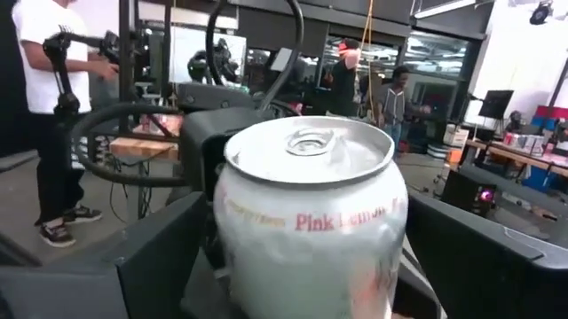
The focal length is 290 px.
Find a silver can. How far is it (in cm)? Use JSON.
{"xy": [311, 203], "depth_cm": 7.8}
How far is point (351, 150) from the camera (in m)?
0.101
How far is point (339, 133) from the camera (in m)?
0.111
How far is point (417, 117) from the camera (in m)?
5.051
